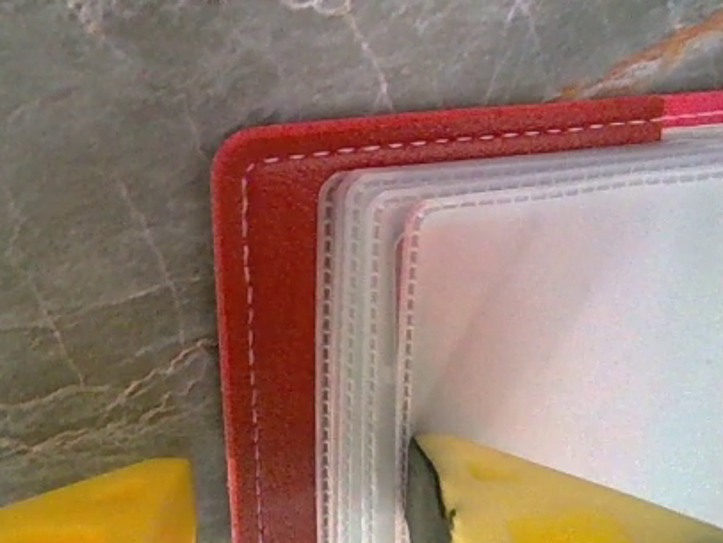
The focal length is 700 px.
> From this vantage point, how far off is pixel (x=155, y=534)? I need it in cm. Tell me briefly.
The range from the camera to pixel (x=155, y=534) is 7.4 cm.
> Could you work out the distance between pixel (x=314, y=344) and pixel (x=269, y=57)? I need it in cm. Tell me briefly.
The distance of pixel (x=314, y=344) from pixel (x=269, y=57) is about 3.5 cm.
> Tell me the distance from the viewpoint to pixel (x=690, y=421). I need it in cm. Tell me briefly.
Measured from the camera, pixel (x=690, y=421) is 10.8 cm away.
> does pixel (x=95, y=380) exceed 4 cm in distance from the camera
yes
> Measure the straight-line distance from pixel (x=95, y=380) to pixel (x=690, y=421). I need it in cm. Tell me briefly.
Pixel (x=95, y=380) and pixel (x=690, y=421) sit about 8.4 cm from each other.
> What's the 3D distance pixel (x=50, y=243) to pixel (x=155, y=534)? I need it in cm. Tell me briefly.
In the real scene, pixel (x=50, y=243) and pixel (x=155, y=534) are separated by 3.4 cm, point to point.
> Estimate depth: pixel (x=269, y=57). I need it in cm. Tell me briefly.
Pixel (x=269, y=57) is at a depth of 7.5 cm.
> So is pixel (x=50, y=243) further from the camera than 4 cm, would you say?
yes
